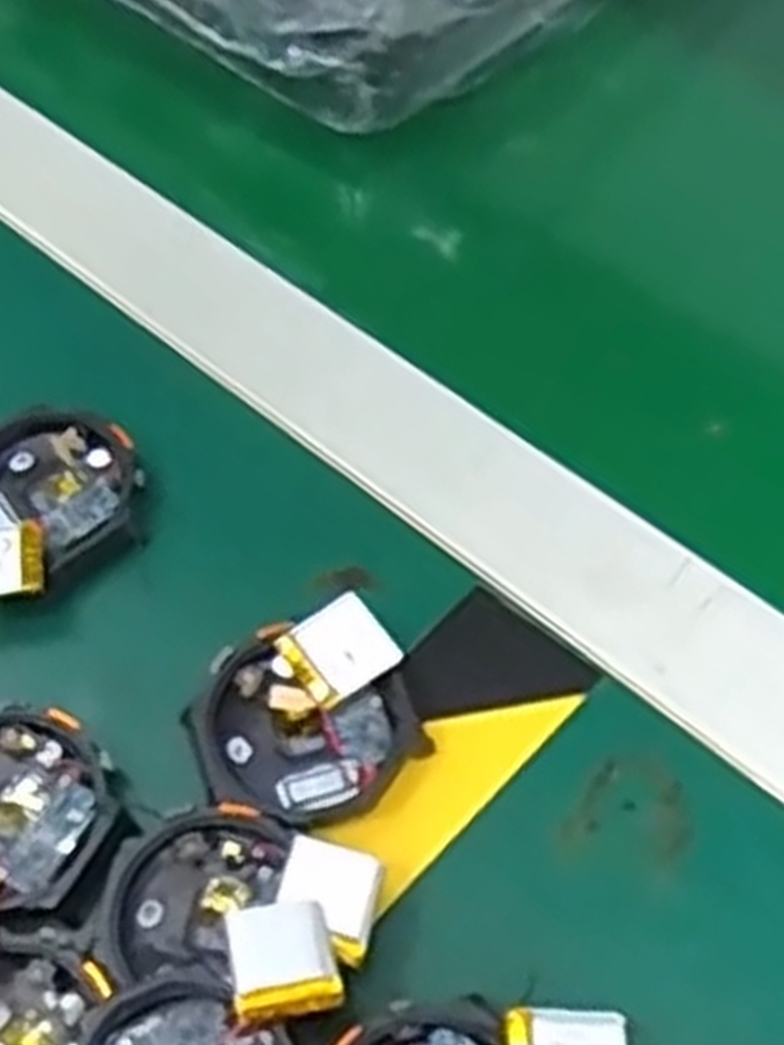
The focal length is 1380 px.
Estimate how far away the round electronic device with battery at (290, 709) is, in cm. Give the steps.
Opposite edges: (192, 746), (405, 657)
Actual size ≈ 5.5 cm
Apparent size = √((405 − 192)² + (746 − 657)²) = 231 px
Depth = focal length × actual size ÷ apparent size = 1380 × 5.5 ÷ 231 = 32.9 cm
